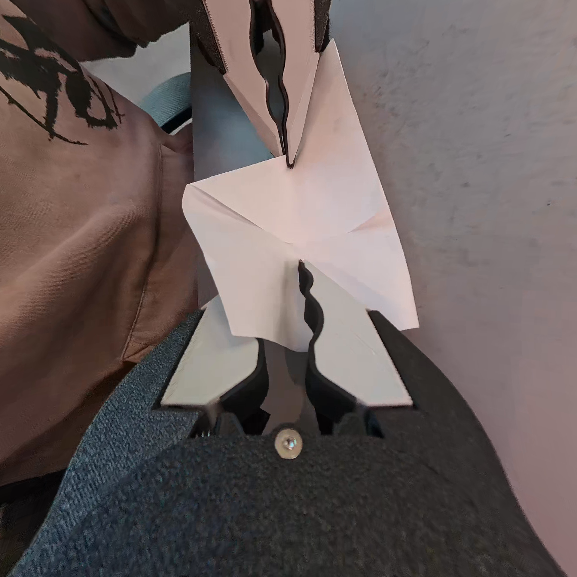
Query: Which one is less deep in the scene, point x=484, y=34 or point x=60, y=526?
Result: Point x=60, y=526 is in front.
Query: Compare the depth of point x=570, y=554 and point x=75, y=329; which is closer to the camera?
Result: Point x=570, y=554 is closer.
Query: Which is farther away in this picture, point x=233, y=58 or point x=14, y=184?
Result: Point x=14, y=184, by depth.
Query: How far does the camera sit from the paper at x=296, y=224? (in mm)
Result: Estimated at 179mm.
Query: Please tell me the depth of point x=132, y=91 as seen from the camera. (in mm)
Result: Somewhere near 1460mm.
